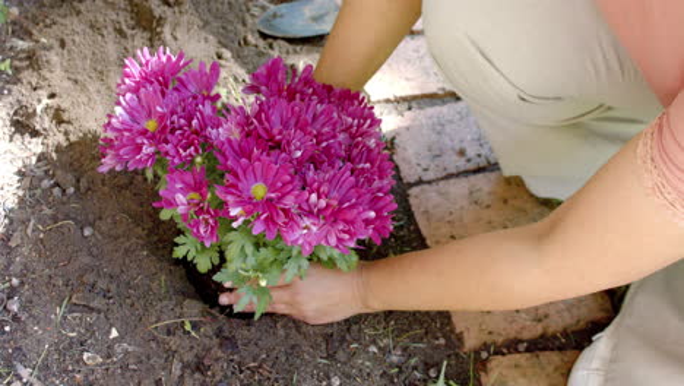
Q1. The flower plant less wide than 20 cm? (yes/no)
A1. No.

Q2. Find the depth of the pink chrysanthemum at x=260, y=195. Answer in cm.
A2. 108.9 cm.

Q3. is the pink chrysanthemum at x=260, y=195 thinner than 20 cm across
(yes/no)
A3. Yes.

